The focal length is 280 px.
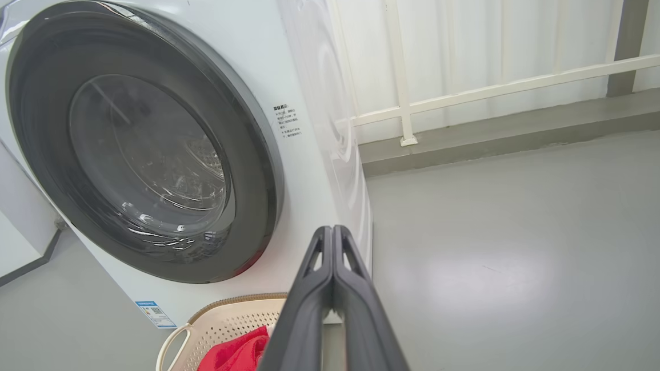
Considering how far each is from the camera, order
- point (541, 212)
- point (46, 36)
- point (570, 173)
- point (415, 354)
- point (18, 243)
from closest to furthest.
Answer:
point (46, 36), point (415, 354), point (541, 212), point (570, 173), point (18, 243)

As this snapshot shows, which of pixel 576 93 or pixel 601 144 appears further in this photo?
pixel 576 93

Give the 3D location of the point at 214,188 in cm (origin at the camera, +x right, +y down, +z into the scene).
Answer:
(-22.6, 0.7, 53.6)

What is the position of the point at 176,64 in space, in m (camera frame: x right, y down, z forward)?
(-0.198, -0.155, 0.364)

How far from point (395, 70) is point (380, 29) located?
0.615ft

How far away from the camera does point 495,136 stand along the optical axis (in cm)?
121.7

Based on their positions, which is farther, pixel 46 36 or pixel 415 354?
pixel 415 354

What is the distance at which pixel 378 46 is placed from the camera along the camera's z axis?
1300 mm

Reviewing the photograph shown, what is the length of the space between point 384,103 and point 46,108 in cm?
123.3

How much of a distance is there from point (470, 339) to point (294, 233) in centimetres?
42.2

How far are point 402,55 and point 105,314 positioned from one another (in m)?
1.526

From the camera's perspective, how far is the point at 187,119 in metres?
0.453

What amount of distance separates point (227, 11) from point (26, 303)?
1.642 meters

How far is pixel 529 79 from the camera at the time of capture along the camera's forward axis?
3.993 ft

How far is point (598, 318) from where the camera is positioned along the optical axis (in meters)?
0.515

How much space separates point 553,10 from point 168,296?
167.2cm

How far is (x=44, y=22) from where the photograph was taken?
0.356 m

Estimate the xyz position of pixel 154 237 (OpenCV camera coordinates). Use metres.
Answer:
(-0.369, 0.109, 0.561)

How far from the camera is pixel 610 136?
1117 millimetres

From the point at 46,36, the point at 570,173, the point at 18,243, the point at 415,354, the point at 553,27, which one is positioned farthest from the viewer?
the point at 18,243

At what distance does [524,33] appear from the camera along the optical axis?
119.1 centimetres

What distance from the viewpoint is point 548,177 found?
0.987m

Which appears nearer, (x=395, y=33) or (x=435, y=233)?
(x=435, y=233)
